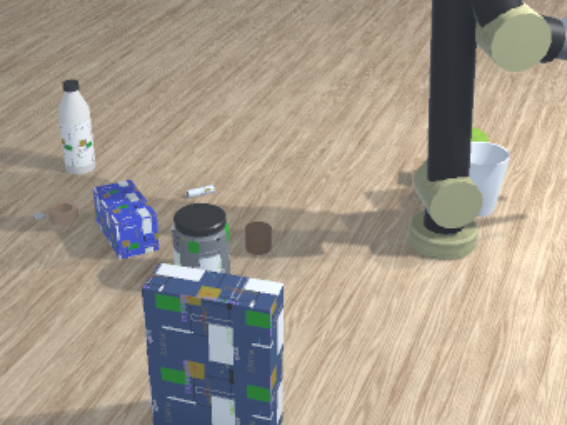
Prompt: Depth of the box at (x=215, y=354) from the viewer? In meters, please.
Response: Approximately 1.05m

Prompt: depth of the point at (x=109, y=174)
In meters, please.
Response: Approximately 1.72m

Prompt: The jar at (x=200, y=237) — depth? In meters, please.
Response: Approximately 1.35m

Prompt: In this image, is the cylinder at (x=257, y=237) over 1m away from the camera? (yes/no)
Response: Yes

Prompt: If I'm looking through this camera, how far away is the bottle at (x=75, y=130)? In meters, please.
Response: Approximately 1.68m

